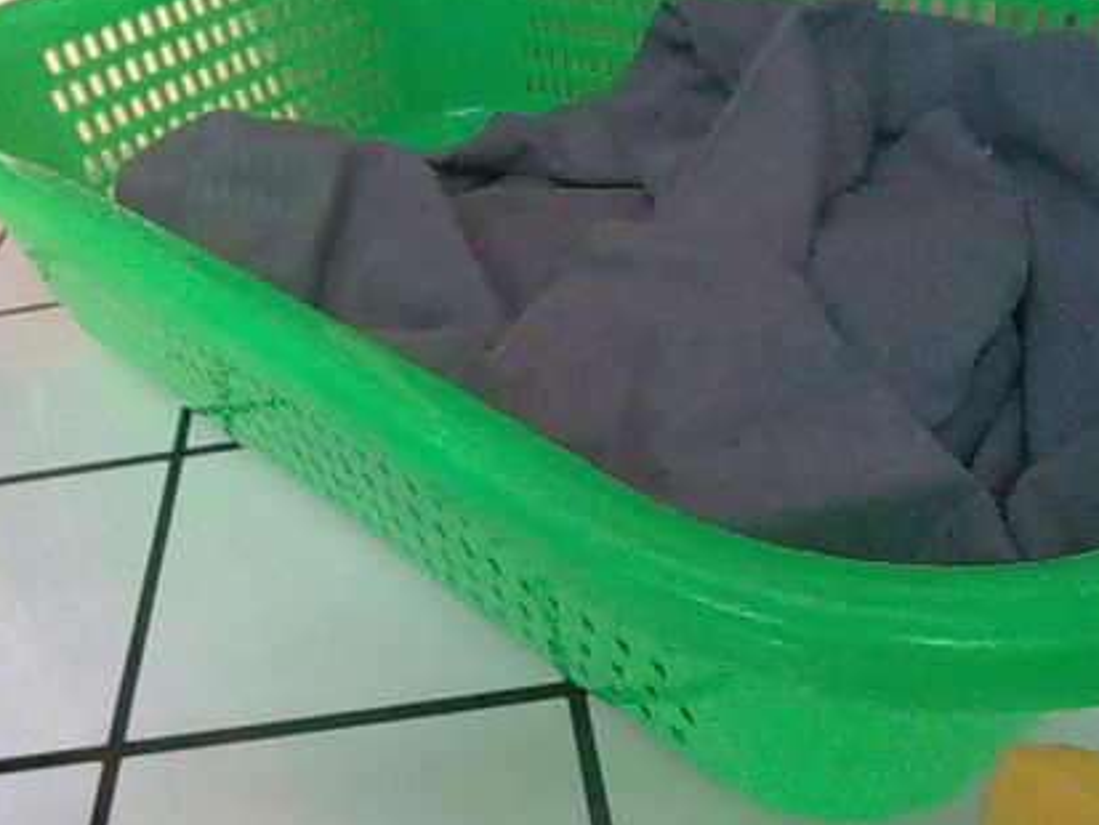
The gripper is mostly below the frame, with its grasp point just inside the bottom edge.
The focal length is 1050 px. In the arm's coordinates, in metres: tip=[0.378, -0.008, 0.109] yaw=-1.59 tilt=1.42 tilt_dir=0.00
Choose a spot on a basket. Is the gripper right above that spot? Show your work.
Basket: pixel (469, 491)
Spot straight below the gripper: below the picture
Gap right in the picture ~ 0.001 m
Gap up in the picture ~ 0.050 m
Picture right, in the arm's axes = (cos(yaw), sin(yaw)) = (cos(-1.59), sin(-1.59)) = (-0.019, -1.000)
Picture up, in the arm's axes = (-sin(yaw), cos(yaw)) = (1.000, -0.019)
Move = gap right * picture right + gap up * picture up = 0.001 * (-0.019, -1.000) + 0.050 * (1.000, -0.019) = (0.050, -0.002) m
Goal = tip + move = (0.378, -0.008) + (0.050, -0.002) = (0.428, -0.010) m
Length of the move = sqrt(0.050**2 + (-0.002)**2) = 0.050 m
Lined up (within 0.02 m)? 0.050 >= 0.02, so no
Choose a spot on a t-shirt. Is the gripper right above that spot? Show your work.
T-shirt: pixel (762, 304)
Spot straight below the gripper: below the picture
Gap right in the picture ~ 0.062 m
Gap up in the picture ~ 0.142 m
Picture right, in the arm's axes = (cos(yaw), sin(yaw)) = (cos(-1.59), sin(-1.59)) = (-0.019, -1.000)
Picture up, in the arm's axes = (-sin(yaw), cos(yaw)) = (1.000, -0.019)
Move = gap right * picture right + gap up * picture up = 0.062 * (-0.019, -1.000) + 0.142 * (1.000, -0.019) = (0.141, -0.065) m
Goal = tip + move = (0.378, -0.008) + (0.141, -0.065) = (0.519, -0.073) m
Length of the move = sqrt(0.141**2 + (-0.065)**2) = 0.155 m
Lined up (within 0.02 m)? 0.155 >= 0.02, so no
